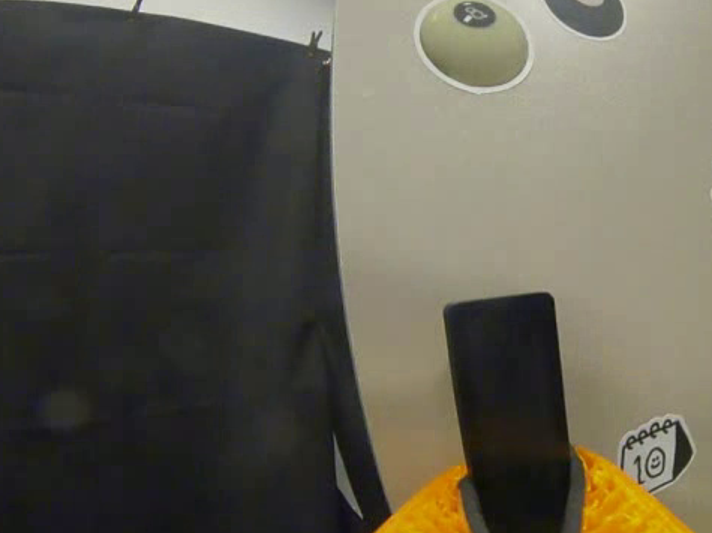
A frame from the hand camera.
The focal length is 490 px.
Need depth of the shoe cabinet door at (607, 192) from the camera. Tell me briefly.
The camera is 17.6 cm from the shoe cabinet door at (607, 192).

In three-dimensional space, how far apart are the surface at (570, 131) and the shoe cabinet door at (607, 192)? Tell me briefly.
roughly 3.3 cm

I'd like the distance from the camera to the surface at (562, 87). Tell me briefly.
Depth: 17.6 cm.

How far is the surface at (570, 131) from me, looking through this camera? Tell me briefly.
The surface at (570, 131) sits about 17.5 cm away.

